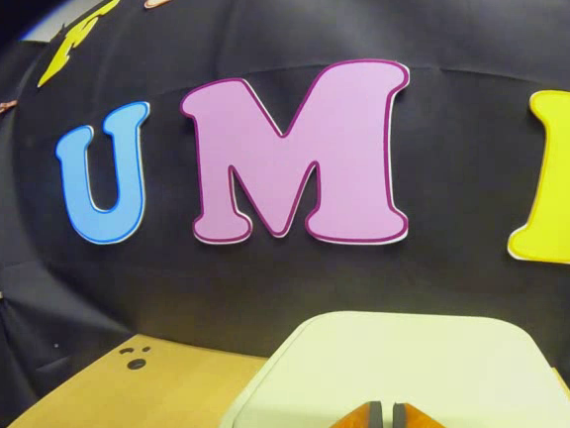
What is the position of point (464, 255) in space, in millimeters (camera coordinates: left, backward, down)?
(-254, -399, 60)

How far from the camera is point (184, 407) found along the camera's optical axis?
1.672 ft

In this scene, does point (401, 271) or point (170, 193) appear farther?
point (170, 193)

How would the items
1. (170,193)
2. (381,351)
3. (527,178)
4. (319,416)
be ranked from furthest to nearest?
(170,193) > (527,178) > (381,351) > (319,416)

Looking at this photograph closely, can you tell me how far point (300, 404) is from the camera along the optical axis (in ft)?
0.51

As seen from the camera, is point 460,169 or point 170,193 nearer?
point 460,169

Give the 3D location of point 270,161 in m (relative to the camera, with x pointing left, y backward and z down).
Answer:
(0.024, -0.473, -0.088)

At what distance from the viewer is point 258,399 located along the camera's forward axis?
16.3 cm

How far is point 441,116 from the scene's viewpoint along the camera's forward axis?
1.214 feet

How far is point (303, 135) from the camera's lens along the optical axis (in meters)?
0.45

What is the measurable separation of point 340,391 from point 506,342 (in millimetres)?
147

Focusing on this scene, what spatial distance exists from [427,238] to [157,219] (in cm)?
48.7

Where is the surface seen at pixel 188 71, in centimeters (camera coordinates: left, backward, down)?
(19.0, -49.5, -28.8)

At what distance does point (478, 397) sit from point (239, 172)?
0.45 meters

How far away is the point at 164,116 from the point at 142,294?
0.45m

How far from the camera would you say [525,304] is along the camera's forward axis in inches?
14.68

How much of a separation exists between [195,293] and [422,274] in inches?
17.53

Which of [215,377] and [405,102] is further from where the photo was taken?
[215,377]

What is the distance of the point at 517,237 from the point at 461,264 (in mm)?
96

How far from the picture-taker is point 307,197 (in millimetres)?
467

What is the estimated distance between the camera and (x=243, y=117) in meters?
0.47

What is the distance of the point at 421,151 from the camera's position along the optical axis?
0.39m

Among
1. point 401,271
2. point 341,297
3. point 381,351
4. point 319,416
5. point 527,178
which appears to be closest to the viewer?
point 319,416
